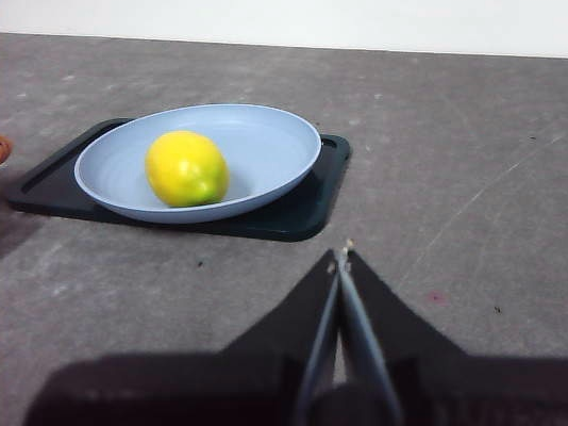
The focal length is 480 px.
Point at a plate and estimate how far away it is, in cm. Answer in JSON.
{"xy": [269, 146], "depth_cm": 45.6}
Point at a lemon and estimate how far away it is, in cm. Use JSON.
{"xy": [186, 169], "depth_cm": 34.4}
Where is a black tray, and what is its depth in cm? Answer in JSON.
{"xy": [47, 191], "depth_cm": 40.4}
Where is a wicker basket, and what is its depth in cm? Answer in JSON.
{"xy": [2, 146], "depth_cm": 35.3}
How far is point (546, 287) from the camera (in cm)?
31.0
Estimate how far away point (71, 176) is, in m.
0.427
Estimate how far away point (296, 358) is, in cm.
7.2
